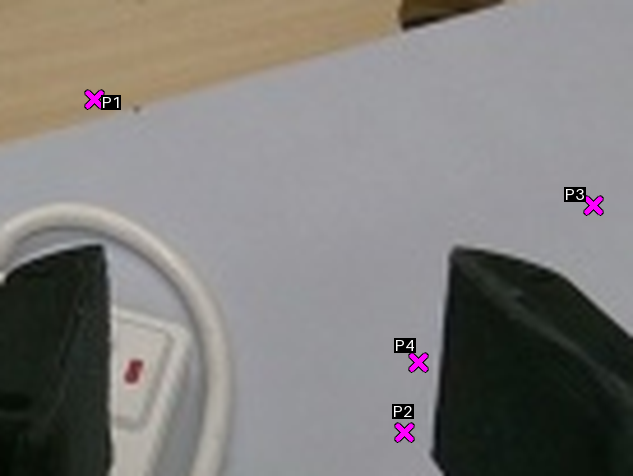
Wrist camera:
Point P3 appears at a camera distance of 33.3 centimeters.
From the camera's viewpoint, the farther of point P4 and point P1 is point P1.
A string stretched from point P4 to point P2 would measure 2.3 centimeters.
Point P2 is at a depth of 27.1 centimeters.
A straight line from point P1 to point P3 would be 17.1 centimeters long.
